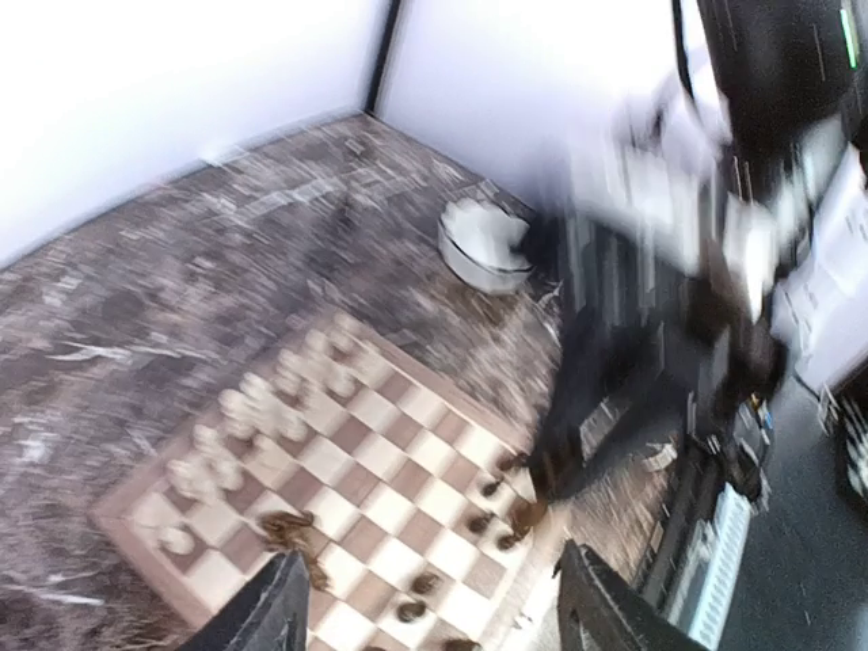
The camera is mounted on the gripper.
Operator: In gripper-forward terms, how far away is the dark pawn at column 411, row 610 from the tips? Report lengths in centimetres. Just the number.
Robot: 11
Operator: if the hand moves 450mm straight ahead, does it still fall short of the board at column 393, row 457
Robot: no
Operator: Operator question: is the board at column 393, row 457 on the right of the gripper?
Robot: no
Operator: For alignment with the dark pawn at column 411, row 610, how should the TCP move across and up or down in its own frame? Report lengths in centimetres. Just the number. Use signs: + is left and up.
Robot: +1, -20
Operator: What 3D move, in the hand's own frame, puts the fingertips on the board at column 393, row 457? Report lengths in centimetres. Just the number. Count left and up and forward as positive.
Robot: +3, -15, +22
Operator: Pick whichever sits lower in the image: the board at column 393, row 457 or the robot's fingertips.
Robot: the robot's fingertips
